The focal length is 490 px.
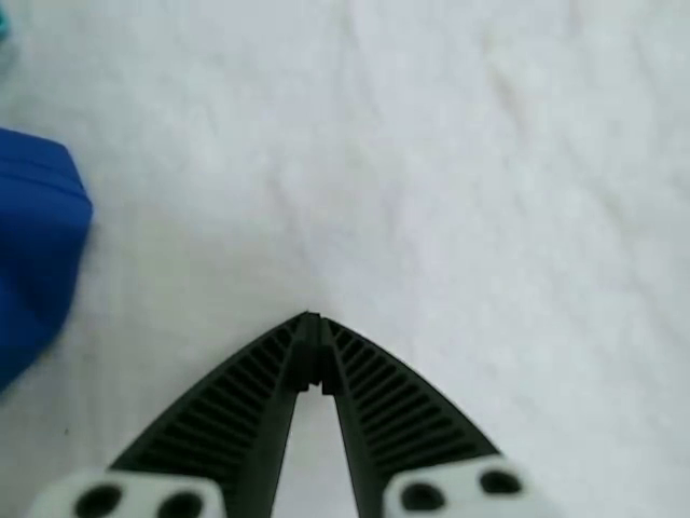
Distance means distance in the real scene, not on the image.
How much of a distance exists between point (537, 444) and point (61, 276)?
0.12m

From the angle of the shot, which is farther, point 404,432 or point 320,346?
point 320,346

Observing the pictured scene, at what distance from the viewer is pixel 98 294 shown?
0.409ft

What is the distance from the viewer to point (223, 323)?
12.5cm

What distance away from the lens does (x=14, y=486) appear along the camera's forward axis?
0.445ft

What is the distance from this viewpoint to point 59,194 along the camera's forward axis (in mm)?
106

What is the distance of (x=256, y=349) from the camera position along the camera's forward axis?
0.362 ft

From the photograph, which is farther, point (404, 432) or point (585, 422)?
point (585, 422)

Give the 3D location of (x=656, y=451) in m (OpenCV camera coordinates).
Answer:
(0.081, 0.050, 0.126)

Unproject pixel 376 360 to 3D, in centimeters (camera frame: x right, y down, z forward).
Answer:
(0.7, 2.2, 10.7)

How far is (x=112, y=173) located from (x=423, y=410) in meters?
0.09

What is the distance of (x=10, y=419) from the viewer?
0.434ft

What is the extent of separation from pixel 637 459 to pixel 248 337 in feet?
0.35

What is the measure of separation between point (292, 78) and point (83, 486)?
90 millimetres

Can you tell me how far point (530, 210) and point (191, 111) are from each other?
85mm

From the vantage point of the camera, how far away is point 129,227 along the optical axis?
0.12 m

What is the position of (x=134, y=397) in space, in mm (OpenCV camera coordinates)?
(-56, 37, 129)

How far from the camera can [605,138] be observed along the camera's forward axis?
114 mm

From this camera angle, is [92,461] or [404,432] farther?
[92,461]

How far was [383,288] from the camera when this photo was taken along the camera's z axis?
4.80 inches

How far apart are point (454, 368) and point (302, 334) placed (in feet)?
0.13
